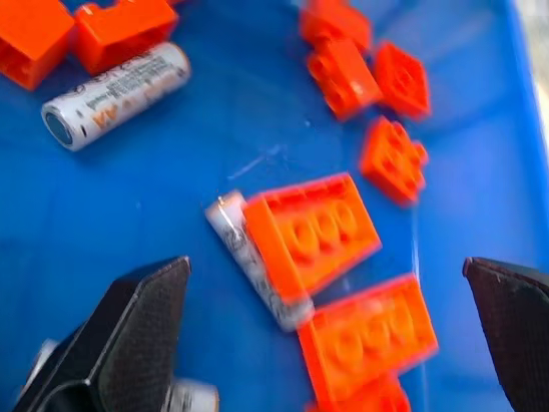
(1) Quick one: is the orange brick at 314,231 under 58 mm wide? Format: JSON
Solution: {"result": true}
